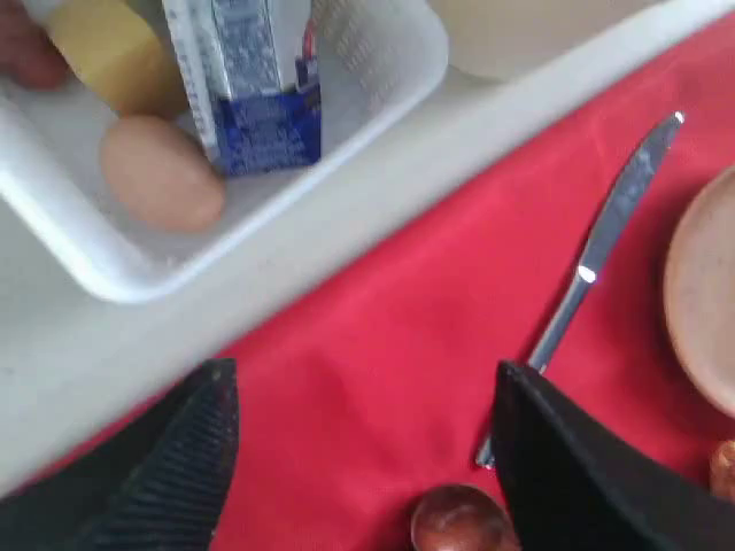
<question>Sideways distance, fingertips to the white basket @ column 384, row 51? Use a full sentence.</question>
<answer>To line the gripper up with the white basket, it needs to move 6 mm to the right.</answer>
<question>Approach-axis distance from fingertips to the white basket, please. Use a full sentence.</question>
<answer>Moving straight along its axis, the tool tip reaches the level of the white basket after 138 mm.</answer>
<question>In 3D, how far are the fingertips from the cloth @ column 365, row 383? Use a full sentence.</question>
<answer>Measured from the fingertips, the cloth @ column 365, row 383 is 151 mm away.</answer>
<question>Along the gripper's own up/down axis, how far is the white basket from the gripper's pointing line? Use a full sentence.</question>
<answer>In the wrist camera image, the vertical offset of the white basket from the gripper's pointing line is 67 mm up.</answer>
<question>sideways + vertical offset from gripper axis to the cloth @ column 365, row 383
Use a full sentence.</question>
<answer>The in-plane displacement from the gripper axis to the cloth @ column 365, row 383 amounts to 2 mm to the left and 81 mm down.</answer>
